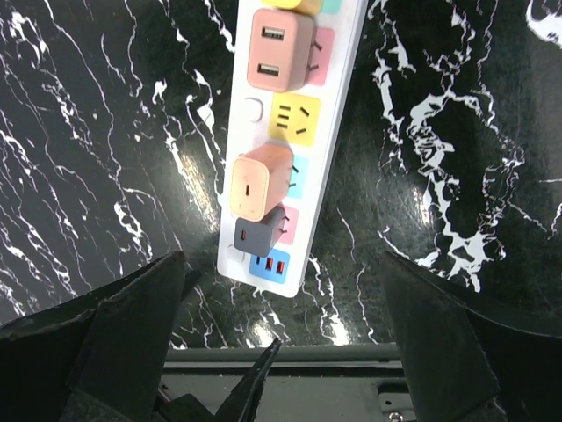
### From this vantage point, how far off is pixel 377,31? In inches, please. Digits only.
9.0

### How far off is pixel 529,347 from pixel 214,175? In inches, please. Digits only.
11.1

### the depth at pixel 129,378? In inches, please. Digits only.
3.8

### Is it pixel 471,220 or pixel 214,175 that's farther from the camera?
pixel 214,175

